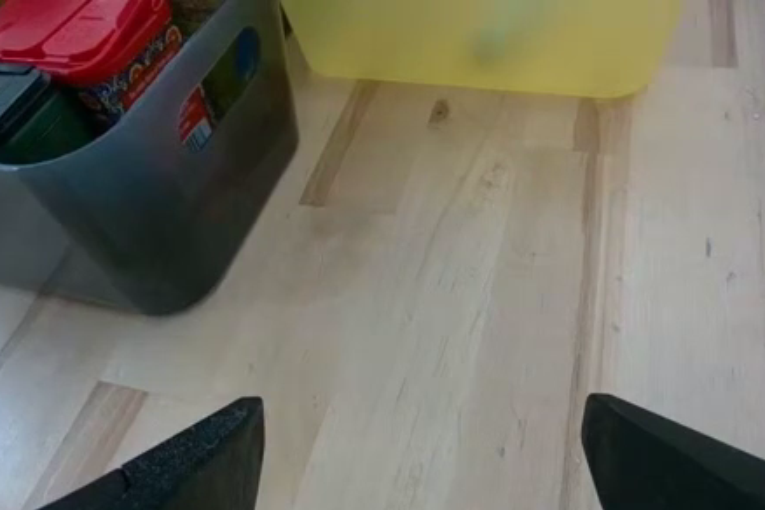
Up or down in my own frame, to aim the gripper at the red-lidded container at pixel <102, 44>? Up.
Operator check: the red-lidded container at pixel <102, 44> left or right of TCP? Left.
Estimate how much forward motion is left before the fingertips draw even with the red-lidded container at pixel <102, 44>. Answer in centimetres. 9.3 centimetres.
